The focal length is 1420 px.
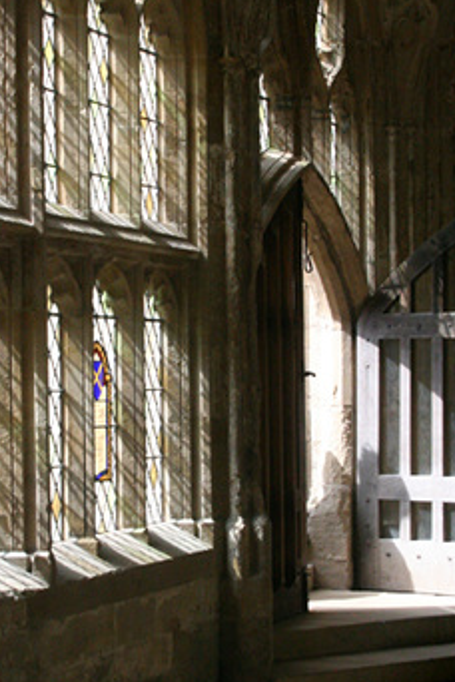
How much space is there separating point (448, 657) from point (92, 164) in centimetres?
404

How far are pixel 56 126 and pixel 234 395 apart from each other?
82.9 inches

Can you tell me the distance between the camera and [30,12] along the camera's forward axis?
6.61m

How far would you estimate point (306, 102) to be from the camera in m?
10.4

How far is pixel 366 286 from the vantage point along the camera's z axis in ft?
37.8

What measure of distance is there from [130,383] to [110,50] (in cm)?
184

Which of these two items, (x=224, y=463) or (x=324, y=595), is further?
(x=324, y=595)

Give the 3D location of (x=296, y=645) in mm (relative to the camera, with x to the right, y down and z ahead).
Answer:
(441, 1952, 9120)

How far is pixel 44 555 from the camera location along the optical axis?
649cm

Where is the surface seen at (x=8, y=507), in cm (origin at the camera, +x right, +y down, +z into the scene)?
(-100, 76, 644)

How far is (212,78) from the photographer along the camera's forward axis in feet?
27.7

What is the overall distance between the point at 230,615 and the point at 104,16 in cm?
351

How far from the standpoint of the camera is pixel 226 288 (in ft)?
27.6

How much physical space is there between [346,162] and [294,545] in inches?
135

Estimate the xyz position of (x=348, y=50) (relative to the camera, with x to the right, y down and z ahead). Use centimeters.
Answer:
(98, -236, 1161)

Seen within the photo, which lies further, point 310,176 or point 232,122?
point 310,176

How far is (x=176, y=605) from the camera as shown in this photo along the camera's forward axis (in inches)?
308

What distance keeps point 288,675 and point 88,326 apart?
2711 millimetres

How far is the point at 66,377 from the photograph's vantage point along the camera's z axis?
7098 mm

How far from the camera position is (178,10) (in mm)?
8299

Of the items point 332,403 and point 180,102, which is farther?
point 332,403
